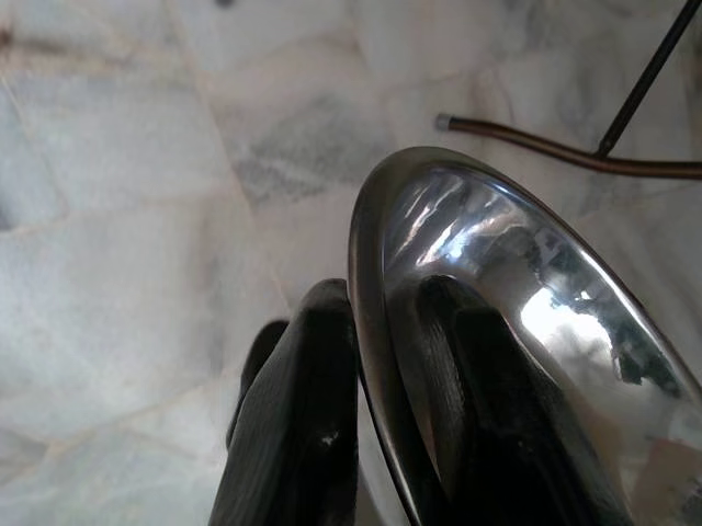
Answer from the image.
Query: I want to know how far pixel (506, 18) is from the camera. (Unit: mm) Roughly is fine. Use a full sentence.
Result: The camera sees pixel (506, 18) at a depth of 820 millimeters.
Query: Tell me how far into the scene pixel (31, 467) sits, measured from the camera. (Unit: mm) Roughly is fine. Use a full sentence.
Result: Measured from the camera, pixel (31, 467) is 581 millimeters away.
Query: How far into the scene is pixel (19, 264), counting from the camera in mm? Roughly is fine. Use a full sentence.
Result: From the lens, pixel (19, 264) is about 600 millimeters away.
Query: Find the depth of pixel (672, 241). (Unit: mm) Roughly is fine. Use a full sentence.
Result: The z-distance from the camera to pixel (672, 241) is 846 millimeters.
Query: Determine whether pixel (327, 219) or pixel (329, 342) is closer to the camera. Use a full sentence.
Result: Out of pixel (327, 219) and pixel (329, 342), closest to the camera is pixel (329, 342).
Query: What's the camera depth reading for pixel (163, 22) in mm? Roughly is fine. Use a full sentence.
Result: The depth at pixel (163, 22) is 659 millimeters.
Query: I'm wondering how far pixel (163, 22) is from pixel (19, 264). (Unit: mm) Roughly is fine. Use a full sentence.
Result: The straight-line distance between pixel (19, 264) and pixel (163, 22) is 404 millimeters.
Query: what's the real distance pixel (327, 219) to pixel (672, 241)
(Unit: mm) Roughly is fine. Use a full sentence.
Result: Between pixel (327, 219) and pixel (672, 241), the distance is 671 millimeters.
